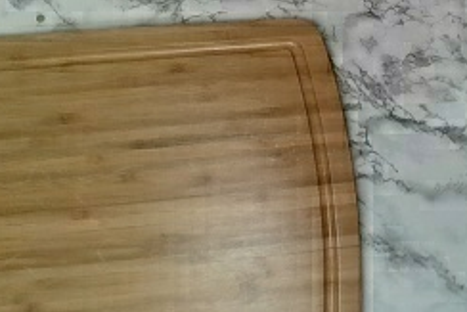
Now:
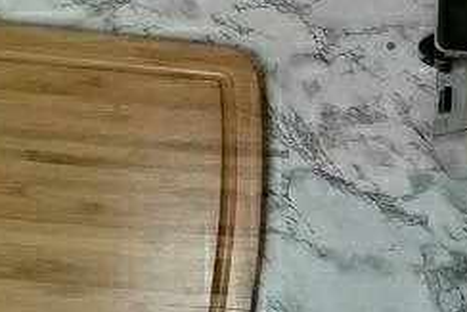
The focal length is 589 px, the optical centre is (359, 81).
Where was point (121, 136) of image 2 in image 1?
[213, 113]
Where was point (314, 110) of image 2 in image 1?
[376, 62]
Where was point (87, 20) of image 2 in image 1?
[156, 16]
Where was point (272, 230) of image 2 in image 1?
[361, 175]
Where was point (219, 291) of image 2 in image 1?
[328, 234]
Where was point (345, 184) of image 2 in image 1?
[416, 124]
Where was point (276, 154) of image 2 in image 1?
[350, 107]
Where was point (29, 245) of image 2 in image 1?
[151, 225]
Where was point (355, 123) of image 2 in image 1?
[414, 68]
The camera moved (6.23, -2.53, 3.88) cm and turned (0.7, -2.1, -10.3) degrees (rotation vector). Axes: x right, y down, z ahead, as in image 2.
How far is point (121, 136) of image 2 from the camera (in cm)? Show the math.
Same point in image 1: (213, 113)
Lens distortion: small
Without the rotation = (213, 113) rotated by (-0.7, 2.1, 10.3) degrees = (232, 95)
Parallax in x = 232 − 121 = 111 px
Pixels from centre = 232 − 359 = -127 px
Depth = (focal length × move right − pixels from centre × move ahead) ÷ parallax = (589 × 6.23 − (-127) × 3.88) ÷ 111 = (3669.47 − (-492.76)) ÷ 111 = 4162.23 ÷ 111 = 37.5 cm
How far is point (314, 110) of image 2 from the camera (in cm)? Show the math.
Same point in image 1: (376, 62)
Lens distortion: small
Without the rotation = (376, 62) rotated by (-0.7, 2.1, 10.3) degrees = (400, 74)
Parallax in x = 400 − 314 = 86 px
Pixels from centre = 400 − 359 = 41 px
Depth = (focal length × move right − pixels from centre × move ahead) ÷ parallax = (589 × 6.23 − 41 × 3.88) ÷ 86 = (3669.47 − 159.08) ÷ 86 = 3510.39 ÷ 86 = 40.8 cm
